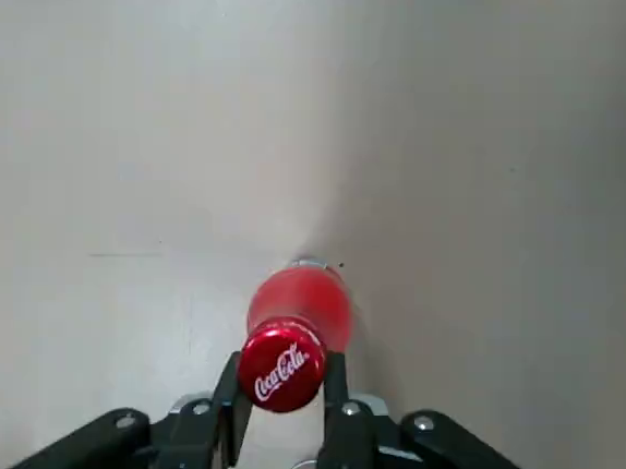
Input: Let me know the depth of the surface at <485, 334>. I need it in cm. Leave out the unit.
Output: 30.2
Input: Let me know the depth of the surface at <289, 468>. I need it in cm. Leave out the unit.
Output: 31.2
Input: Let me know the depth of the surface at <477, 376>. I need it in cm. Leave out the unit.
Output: 30.3
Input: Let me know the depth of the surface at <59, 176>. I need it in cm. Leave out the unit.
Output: 32.6
